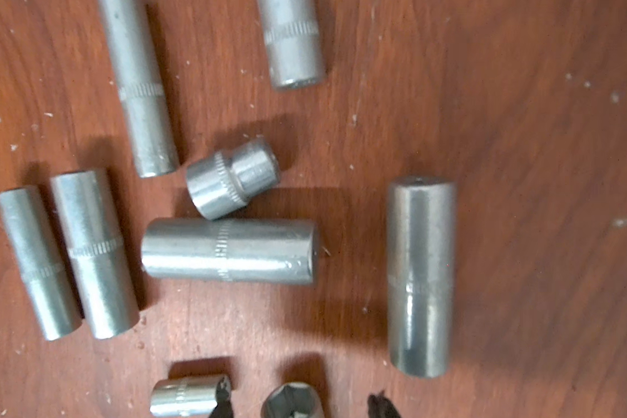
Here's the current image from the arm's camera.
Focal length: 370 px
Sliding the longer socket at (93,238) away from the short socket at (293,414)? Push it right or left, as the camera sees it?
Left.
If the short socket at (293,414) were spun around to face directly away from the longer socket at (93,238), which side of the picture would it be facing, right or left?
Right.
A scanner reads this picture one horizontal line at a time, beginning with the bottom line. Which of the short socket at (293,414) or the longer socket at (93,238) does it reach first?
The short socket.
